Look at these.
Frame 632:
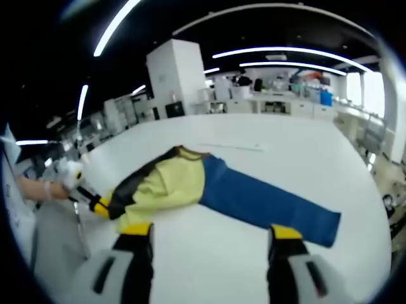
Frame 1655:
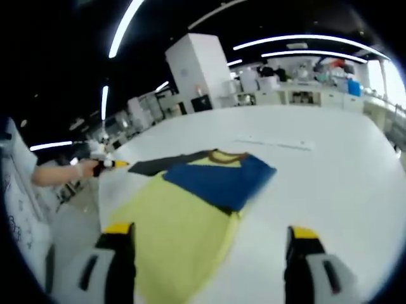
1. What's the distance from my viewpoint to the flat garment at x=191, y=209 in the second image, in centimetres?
Looks like 27.9 cm.
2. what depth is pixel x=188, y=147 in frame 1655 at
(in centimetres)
60.3 cm or so.
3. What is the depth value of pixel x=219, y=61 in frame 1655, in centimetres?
About 251.9 cm from the camera.
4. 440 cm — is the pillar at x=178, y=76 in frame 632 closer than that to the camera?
Yes
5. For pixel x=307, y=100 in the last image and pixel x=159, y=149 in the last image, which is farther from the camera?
Pixel x=307, y=100 in the last image is farther.
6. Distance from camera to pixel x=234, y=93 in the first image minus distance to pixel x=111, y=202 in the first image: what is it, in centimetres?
Just about 190.1 cm.
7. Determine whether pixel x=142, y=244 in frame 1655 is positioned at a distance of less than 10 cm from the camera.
No
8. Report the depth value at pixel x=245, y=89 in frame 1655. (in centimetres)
Somewhere near 212.5 cm.
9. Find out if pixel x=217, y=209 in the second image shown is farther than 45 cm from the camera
No
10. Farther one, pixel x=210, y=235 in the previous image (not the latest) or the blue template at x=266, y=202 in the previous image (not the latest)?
The blue template at x=266, y=202 in the previous image (not the latest) is deeper.
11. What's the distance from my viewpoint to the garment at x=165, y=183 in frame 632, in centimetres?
I'd estimate 35.4 cm.
